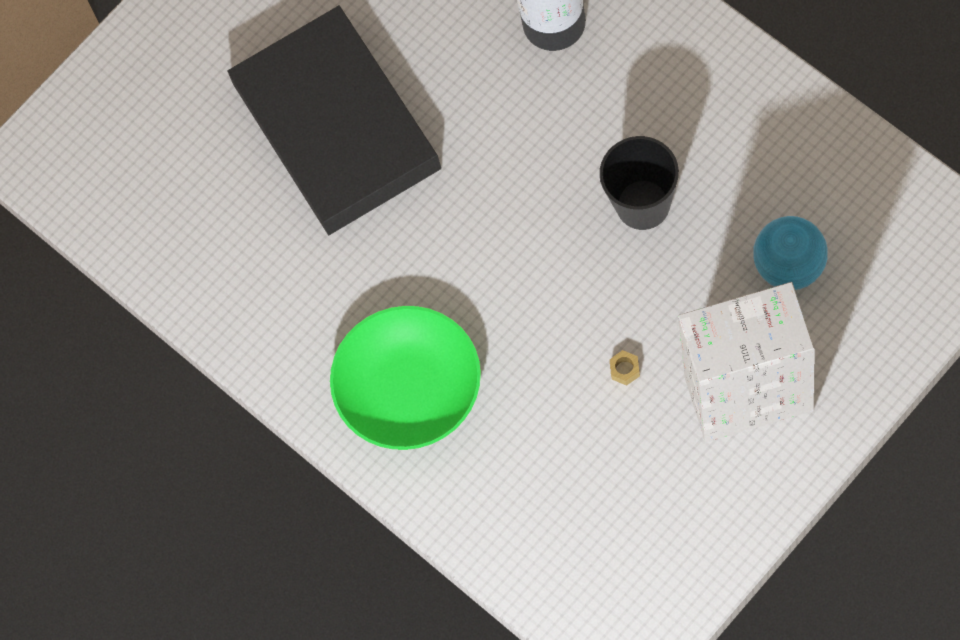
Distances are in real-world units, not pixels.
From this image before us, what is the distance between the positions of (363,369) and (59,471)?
100.6 centimetres

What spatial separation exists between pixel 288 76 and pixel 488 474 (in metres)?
0.43

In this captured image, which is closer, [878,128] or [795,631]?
[878,128]

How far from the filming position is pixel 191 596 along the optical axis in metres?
3.58

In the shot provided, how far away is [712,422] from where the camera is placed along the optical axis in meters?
2.64

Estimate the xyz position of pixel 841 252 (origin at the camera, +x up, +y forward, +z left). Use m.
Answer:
(0.061, 2.741, -0.328)

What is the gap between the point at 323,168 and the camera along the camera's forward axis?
2.78 metres

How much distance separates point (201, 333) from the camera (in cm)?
277.6

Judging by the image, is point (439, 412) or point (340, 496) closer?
point (439, 412)

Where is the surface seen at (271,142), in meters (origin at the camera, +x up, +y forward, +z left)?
(0.165, 2.807, 0.194)

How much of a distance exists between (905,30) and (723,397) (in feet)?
4.15

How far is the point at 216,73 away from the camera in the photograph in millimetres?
2864

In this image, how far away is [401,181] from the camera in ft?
9.12

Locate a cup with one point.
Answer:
(640, 180)

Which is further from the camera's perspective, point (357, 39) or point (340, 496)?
point (340, 496)

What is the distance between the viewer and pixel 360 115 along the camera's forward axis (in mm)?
2797

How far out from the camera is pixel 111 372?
3688 mm

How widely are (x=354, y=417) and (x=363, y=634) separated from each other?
878 millimetres
